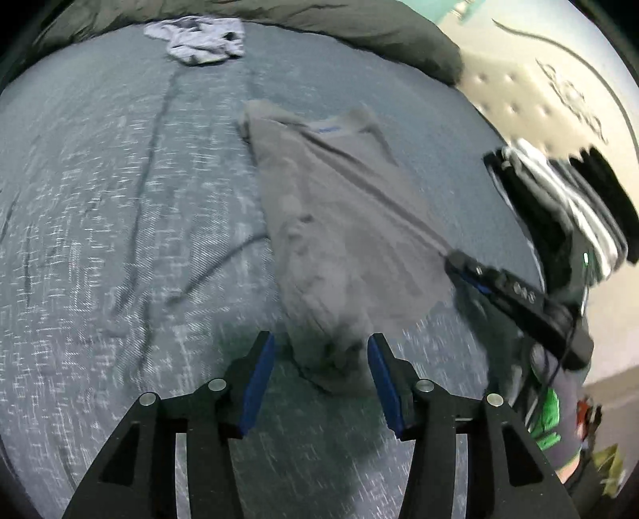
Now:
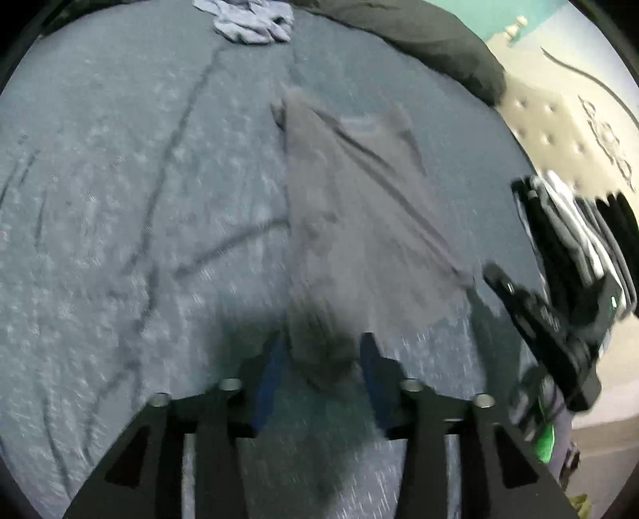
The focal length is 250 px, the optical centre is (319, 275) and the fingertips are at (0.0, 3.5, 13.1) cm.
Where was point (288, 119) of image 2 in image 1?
[253, 133]
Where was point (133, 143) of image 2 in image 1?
[105, 181]
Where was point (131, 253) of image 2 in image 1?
[121, 291]
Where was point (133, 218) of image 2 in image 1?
[117, 257]
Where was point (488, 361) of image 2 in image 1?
[489, 336]
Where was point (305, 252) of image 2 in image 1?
[289, 259]
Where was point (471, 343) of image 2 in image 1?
[470, 322]
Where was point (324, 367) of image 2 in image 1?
[331, 372]
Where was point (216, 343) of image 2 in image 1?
[218, 365]
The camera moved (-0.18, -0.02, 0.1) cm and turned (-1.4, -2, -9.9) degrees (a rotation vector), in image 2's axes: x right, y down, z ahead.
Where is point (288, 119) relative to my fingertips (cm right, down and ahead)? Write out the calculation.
Same point in image 1: (253, 133)
Lens distortion: too large to triangulate
Estimated depth ~ 22.3 cm
Right of the camera ~ -3.3 cm
Down from the camera ~ -16.4 cm
Offset = (right, down, depth) - fingertips = (-3.3, -16.4, 22.3) - (0.0, 3.5, 13.1) = (-3.3, -19.9, 9.2) cm
Between the fingers? no
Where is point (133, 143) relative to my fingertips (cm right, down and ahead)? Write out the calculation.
Same point in image 1: (105, 181)
Lens distortion: too large to triangulate
Estimated depth ~ 15.1 cm
Right of the camera ~ -16.6 cm
Down from the camera ~ -11.8 cm
Offset = (right, down, depth) - fingertips = (-16.6, -11.8, 15.1) - (0.0, 3.5, 13.1) = (-16.6, -15.3, 2.0) cm
Between the fingers? no
